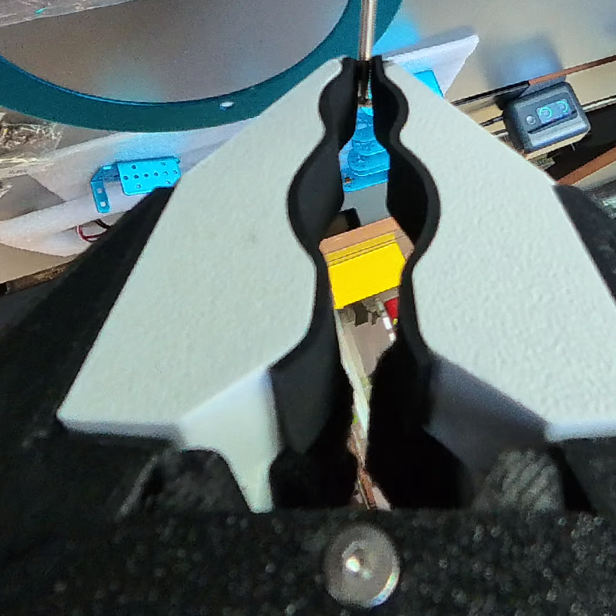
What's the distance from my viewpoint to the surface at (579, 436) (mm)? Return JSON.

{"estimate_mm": 66}

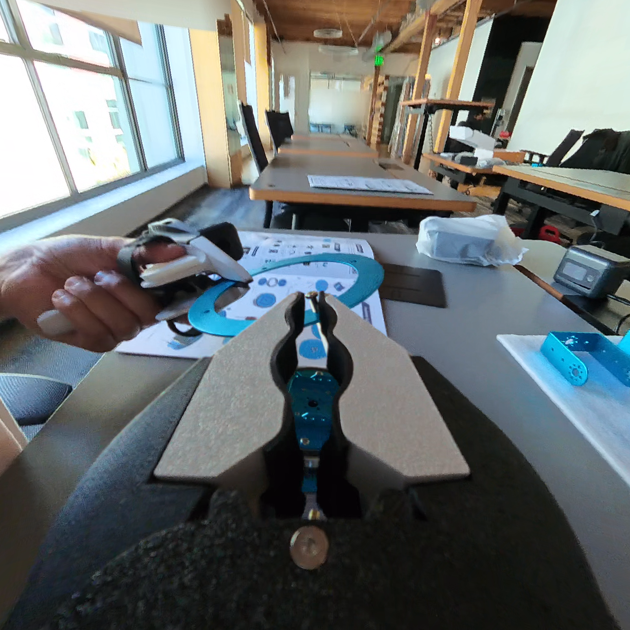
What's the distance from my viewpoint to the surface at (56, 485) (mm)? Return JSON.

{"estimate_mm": 205}

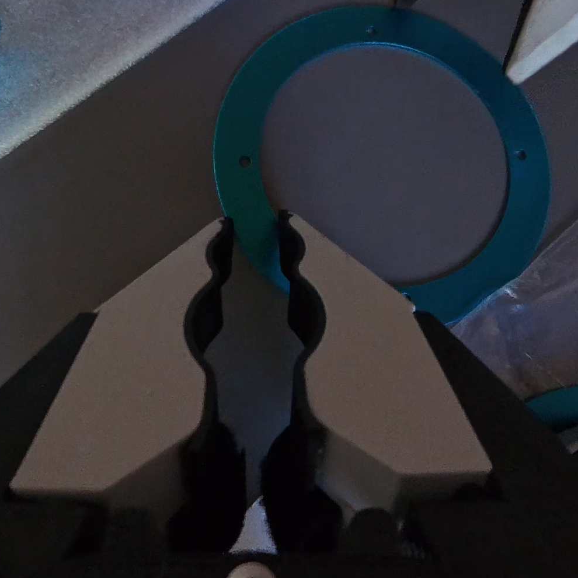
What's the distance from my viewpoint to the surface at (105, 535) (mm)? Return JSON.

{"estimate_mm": 61}

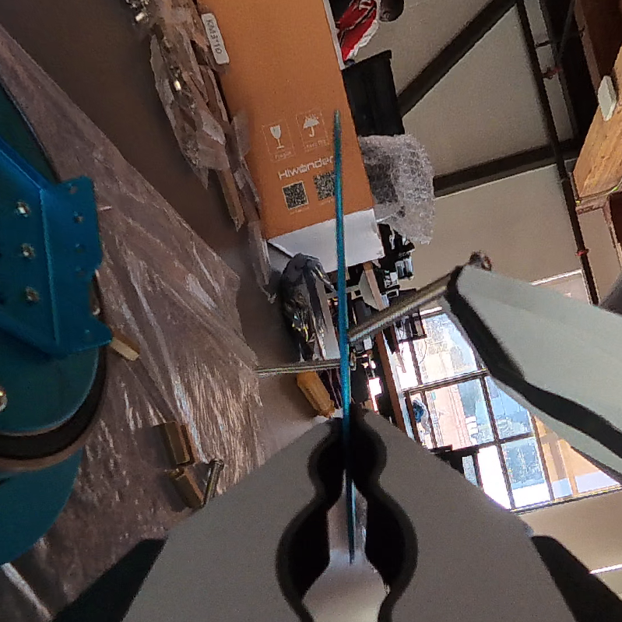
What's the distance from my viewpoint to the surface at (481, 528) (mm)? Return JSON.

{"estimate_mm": 90}

